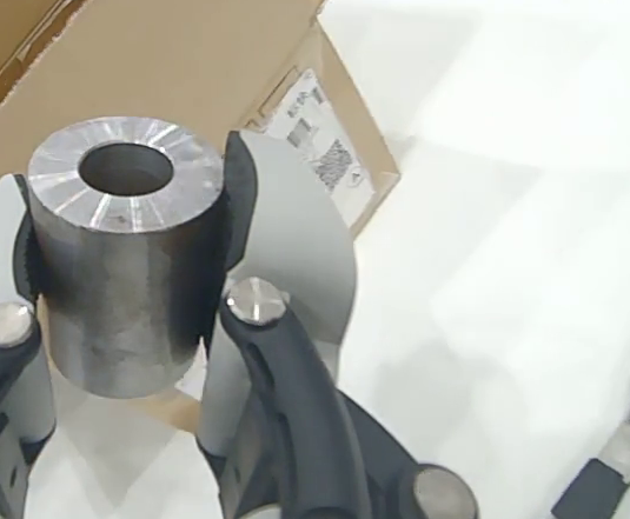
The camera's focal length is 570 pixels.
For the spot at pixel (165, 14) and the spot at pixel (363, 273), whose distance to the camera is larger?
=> the spot at pixel (363, 273)
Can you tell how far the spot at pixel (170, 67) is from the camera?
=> 23.7 cm
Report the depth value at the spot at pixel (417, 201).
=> 42.3 cm
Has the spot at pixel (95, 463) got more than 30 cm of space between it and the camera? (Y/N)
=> Y
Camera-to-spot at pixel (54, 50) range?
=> 18.9 cm
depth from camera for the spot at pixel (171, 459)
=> 41.9 cm
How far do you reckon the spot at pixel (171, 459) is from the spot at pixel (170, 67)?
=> 29.1 cm
